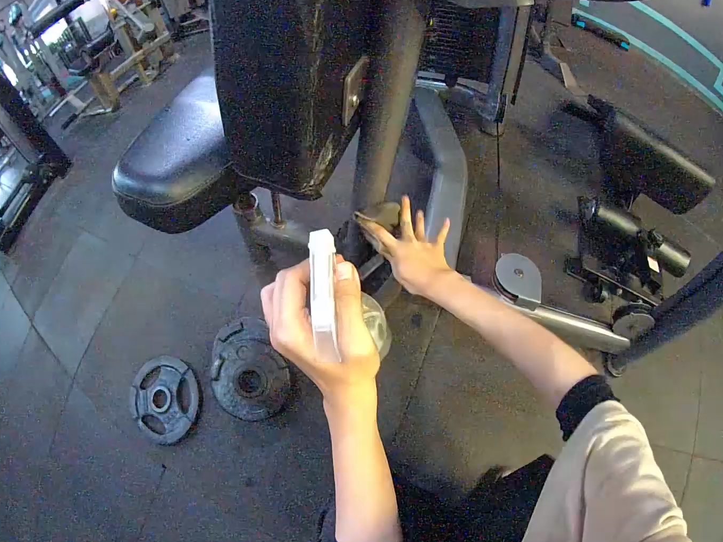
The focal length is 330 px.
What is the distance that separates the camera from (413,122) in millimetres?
1008

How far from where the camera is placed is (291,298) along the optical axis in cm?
22.5

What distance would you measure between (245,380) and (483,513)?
63.5cm

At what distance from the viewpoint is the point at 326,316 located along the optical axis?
0.209m

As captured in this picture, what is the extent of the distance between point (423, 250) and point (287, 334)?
27.7cm

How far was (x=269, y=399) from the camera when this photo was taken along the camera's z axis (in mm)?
637

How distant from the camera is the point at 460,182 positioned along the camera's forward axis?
875 millimetres

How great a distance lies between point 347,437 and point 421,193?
0.773 m

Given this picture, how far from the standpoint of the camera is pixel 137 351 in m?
0.749

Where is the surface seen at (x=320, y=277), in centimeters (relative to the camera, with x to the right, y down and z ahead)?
(-2.7, 0.4, 21.8)

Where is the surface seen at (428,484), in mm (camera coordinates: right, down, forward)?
(157, 480, 618)

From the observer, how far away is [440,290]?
1.320ft

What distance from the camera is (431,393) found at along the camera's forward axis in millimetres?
695

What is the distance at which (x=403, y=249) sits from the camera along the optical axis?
1.495 ft

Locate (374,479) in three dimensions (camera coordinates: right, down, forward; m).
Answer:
(0.012, 0.172, 0.231)
